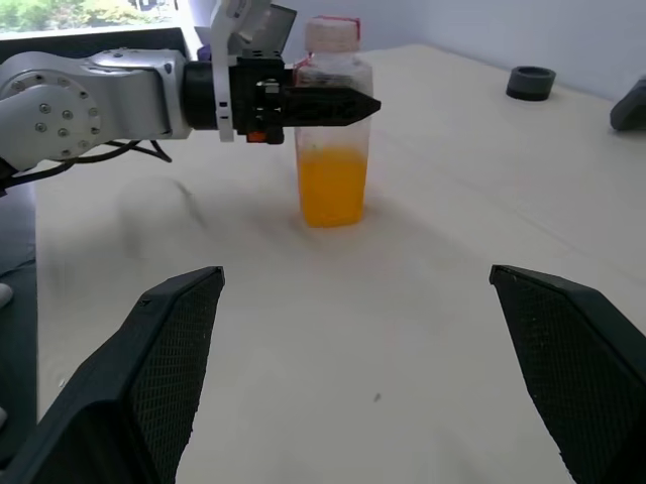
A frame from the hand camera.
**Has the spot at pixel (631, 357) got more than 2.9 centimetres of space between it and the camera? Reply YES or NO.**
YES

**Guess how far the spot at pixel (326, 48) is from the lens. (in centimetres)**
Looks like 26.2 centimetres.

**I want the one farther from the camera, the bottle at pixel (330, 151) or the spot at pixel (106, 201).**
The farther one is the spot at pixel (106, 201).

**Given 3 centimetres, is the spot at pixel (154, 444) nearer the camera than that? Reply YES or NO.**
NO

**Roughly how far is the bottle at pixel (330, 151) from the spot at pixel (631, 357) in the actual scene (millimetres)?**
About 256 millimetres, straight-line.

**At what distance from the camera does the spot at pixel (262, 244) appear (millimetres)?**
I'd say 332 millimetres.

